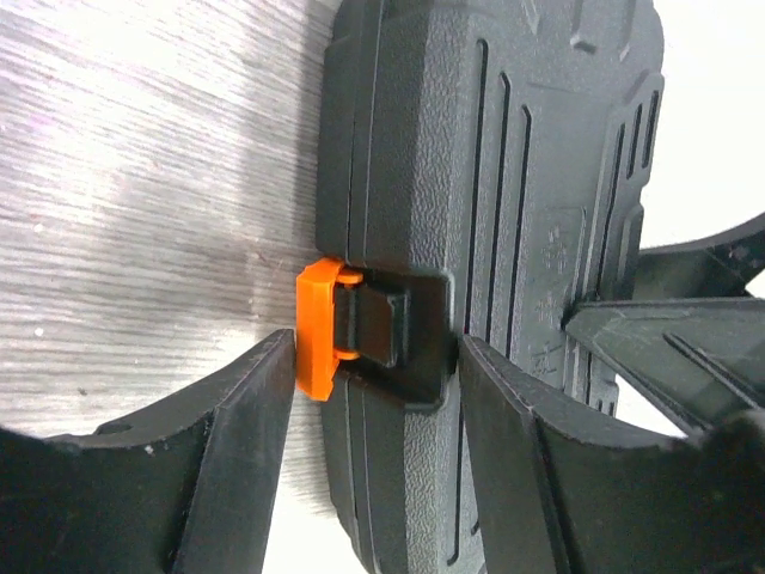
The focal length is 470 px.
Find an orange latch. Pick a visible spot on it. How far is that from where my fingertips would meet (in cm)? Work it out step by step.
Where the fingertips would meet: at (376, 342), depth ≈ 14.9 cm
Orange latch: at (319, 359), depth ≈ 15.0 cm
Forward = object depth - fingertip depth = 15.0 - 14.9 = 0.1 cm
Right of the fingertips ≈ -1.8 cm
Down from the fingertips ≈ 0.5 cm
Distance = √(forward² + right² + down²) = √(0.1² + (-1.8)² + 0.5²) = 1.9 cm
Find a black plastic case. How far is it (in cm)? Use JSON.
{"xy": [487, 136], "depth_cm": 14.1}
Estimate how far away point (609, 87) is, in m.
0.18
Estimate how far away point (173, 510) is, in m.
0.06
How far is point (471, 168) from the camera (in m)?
0.14
